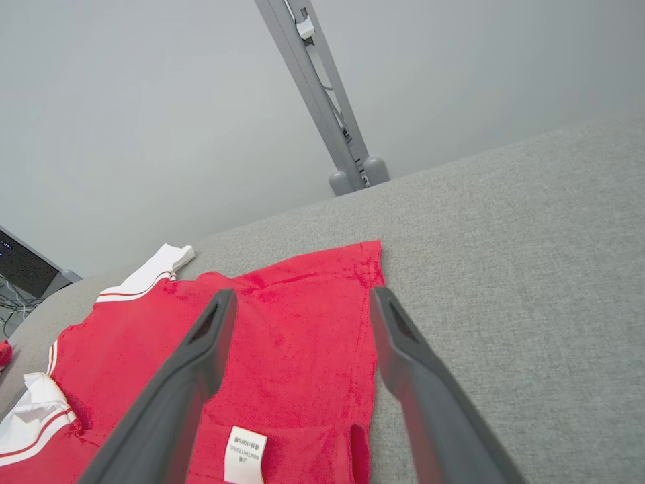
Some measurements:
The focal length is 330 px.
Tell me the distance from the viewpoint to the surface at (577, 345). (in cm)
Looks like 19.1 centimetres.
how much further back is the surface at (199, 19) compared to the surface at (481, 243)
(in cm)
23.2 centimetres farther.
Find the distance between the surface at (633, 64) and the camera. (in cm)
It's 45.6 centimetres away.
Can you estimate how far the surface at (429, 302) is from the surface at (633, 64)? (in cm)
I'd say 47.4 centimetres.
